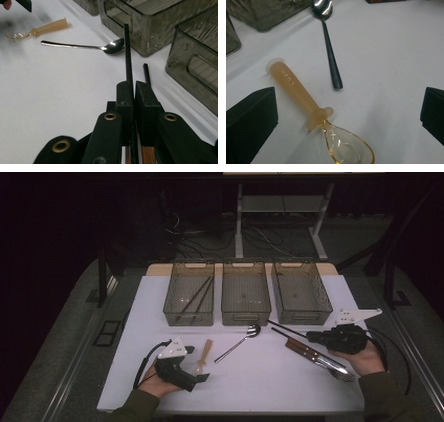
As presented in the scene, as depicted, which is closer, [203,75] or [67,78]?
[203,75]

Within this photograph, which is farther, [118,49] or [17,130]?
[118,49]

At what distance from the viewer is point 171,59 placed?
197 millimetres

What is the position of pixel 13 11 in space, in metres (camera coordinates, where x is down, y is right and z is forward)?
(-0.194, -0.263, 0.420)

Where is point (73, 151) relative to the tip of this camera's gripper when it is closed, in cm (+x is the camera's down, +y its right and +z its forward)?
(1.8, -2.8, -5.8)

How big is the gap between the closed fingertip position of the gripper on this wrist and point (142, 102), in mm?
36

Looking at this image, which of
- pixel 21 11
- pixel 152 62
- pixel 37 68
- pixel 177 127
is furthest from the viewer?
pixel 21 11

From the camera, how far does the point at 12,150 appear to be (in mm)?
187

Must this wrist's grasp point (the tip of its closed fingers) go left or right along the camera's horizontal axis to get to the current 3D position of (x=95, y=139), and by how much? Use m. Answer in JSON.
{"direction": "left", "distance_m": 0.020}

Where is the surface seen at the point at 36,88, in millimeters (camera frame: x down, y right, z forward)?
(10, -116, 243)

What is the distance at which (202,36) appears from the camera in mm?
221

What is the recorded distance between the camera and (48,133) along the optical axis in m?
0.195

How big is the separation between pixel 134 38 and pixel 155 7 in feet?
0.515

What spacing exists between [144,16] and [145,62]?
2.96 inches

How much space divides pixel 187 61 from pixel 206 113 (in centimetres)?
7.2

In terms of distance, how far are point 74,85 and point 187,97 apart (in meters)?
0.165

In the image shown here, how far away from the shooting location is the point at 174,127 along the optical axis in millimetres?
61

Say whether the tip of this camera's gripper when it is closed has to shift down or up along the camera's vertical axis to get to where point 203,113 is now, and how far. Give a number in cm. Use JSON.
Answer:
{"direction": "down", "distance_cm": 3.3}

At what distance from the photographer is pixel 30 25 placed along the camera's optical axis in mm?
363

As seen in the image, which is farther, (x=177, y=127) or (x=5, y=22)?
(x=5, y=22)

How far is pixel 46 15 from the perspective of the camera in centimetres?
38.3

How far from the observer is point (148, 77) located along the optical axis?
0.219 meters

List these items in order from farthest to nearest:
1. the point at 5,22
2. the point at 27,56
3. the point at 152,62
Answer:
the point at 5,22
the point at 27,56
the point at 152,62

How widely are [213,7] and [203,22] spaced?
0.062 feet

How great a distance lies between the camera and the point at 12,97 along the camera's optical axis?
0.239 metres

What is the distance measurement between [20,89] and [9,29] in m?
0.203

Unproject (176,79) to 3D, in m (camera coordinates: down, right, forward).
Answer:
(-0.003, 0.098, 0.209)
